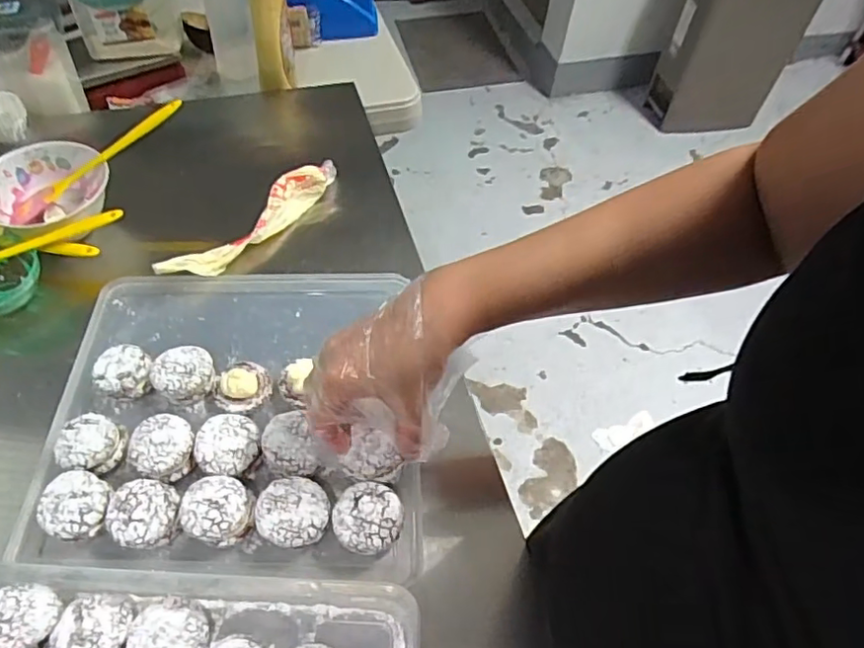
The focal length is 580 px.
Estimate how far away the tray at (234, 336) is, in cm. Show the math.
Opposite edges: (11, 528), (421, 528)
True span: about 33.3 cm
Span in the image = 421 - 11 = 410 px
Distance = focal length * true span / span in the image = 580 * 33.3 / 410 = 47.1 cm
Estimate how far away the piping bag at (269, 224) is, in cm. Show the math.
Opposite edges: (168, 274), (332, 162)
True span: about 20.1 cm
Span in the image = sqrt((332 - 168)^2 + (274 - 162)^2) = 199 px
Distance = focal length * true span / span in the image = 580 * 20.1 / 199 = 58.6 cm
